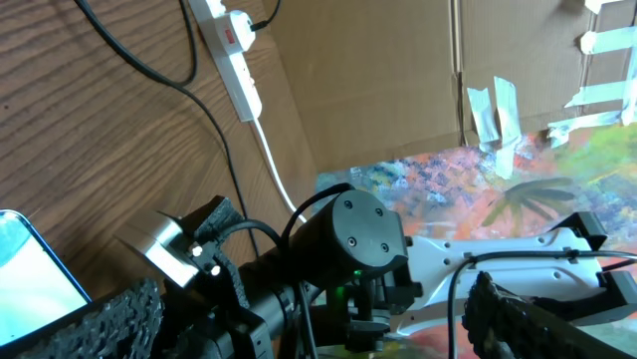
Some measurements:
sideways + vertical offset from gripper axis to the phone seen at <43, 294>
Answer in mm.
Left: 121 millimeters, down: 35 millimeters.
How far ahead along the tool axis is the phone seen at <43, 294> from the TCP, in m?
0.034 meters.
